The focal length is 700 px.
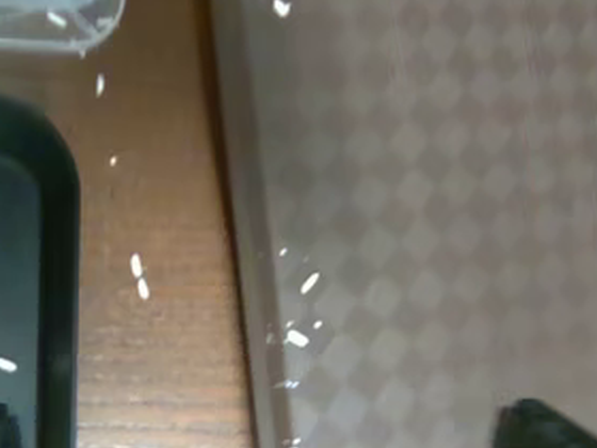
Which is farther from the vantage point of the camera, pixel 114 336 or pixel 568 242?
pixel 568 242

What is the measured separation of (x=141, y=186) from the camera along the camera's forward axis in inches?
8.67

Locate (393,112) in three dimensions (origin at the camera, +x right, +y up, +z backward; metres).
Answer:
(0.034, 0.040, -0.251)

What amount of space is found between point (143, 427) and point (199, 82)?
0.113 m

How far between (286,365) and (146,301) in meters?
0.051

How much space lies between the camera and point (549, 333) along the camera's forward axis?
267mm

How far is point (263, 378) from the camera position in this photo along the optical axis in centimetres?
22.8

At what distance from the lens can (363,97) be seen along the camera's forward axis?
0.247m

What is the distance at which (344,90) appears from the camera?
0.245 m

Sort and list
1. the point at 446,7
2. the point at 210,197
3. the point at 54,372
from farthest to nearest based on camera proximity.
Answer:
the point at 446,7, the point at 210,197, the point at 54,372

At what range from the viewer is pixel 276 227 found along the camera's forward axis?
0.233 m

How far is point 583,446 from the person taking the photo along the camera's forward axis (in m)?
0.081

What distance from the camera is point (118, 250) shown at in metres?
0.216

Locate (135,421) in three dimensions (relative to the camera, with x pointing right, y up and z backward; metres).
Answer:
(-0.051, -0.061, -0.215)

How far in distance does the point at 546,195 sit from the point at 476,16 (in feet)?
0.241

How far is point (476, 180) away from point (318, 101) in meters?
0.067

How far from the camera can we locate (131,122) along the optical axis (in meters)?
0.220

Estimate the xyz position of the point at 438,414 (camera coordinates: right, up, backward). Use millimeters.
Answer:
(48, -67, -249)

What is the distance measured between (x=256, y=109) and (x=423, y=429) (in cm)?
12.5

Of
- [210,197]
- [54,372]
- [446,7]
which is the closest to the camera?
[54,372]

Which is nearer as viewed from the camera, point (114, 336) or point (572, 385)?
point (114, 336)

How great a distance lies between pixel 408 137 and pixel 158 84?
0.299ft

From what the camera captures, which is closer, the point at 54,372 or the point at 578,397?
the point at 54,372
